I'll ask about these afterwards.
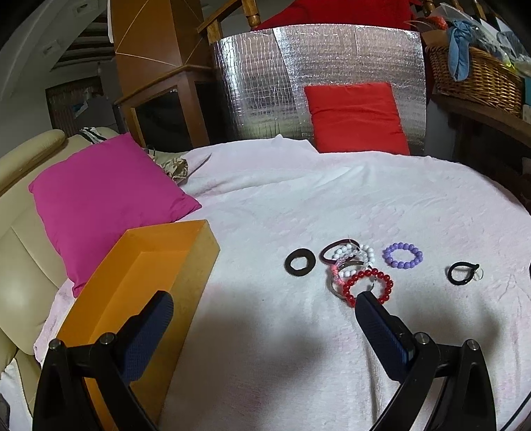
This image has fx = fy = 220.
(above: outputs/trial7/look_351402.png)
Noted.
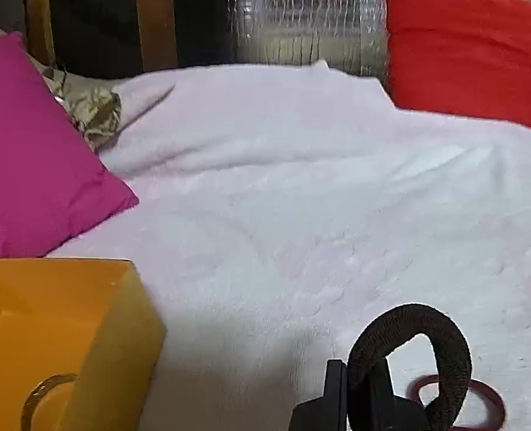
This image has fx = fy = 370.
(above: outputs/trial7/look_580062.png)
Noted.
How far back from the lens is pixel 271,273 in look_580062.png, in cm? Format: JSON {"value_cm": 27.9}
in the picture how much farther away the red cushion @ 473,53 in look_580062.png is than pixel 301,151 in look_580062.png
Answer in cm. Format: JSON {"value_cm": 16.7}
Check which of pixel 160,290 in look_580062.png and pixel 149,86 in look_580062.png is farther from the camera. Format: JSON {"value": "pixel 149,86 in look_580062.png"}
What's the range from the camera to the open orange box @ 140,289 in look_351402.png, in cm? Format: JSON {"value_cm": 30.1}
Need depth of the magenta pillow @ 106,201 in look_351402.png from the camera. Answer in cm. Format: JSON {"value_cm": 38.6}
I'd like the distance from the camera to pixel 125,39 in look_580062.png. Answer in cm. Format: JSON {"value_cm": 75.1}
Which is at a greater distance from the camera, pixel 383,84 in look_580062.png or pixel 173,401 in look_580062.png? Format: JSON {"value": "pixel 383,84 in look_580062.png"}
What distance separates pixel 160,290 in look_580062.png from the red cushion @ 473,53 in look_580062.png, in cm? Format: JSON {"value_cm": 71.7}
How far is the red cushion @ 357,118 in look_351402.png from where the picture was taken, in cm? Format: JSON {"value_cm": 74.2}
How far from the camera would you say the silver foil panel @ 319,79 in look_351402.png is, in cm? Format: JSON {"value_cm": 81.8}
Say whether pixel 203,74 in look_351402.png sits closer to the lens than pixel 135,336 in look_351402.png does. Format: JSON {"value": false}
